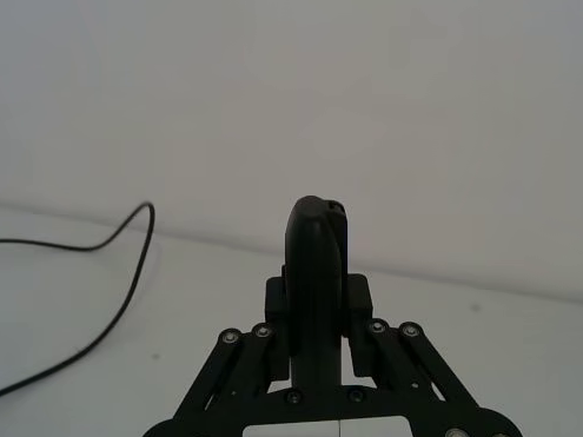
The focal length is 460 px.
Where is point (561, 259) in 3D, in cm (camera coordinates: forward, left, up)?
(41.8, -24.6, -3.8)

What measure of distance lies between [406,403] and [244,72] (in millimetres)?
373

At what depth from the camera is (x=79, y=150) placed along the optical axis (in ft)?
1.719

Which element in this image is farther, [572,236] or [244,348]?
[572,236]

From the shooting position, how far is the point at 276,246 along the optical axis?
516 millimetres

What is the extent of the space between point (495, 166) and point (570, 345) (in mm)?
155

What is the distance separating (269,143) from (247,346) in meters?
0.335

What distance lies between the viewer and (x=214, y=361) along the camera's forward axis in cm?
13.7

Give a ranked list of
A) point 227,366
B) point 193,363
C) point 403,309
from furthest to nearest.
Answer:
point 403,309 > point 193,363 > point 227,366

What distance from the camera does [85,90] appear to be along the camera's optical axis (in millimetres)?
486

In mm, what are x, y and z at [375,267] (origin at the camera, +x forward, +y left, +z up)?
(476, -86, -50)

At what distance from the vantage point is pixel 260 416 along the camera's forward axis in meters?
0.110

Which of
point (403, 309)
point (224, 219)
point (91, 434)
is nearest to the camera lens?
point (91, 434)

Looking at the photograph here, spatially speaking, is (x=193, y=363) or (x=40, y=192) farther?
(x=40, y=192)

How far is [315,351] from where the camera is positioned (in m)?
0.154

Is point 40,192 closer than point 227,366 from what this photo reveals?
No

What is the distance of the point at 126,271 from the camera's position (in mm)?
424

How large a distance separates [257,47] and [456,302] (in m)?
0.289

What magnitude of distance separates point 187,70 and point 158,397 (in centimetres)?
29.4

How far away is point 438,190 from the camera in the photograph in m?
0.427

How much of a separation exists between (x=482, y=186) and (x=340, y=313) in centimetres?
30.6

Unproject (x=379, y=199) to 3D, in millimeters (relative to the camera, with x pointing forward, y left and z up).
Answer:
(452, -86, 19)

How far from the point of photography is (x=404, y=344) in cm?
14.4
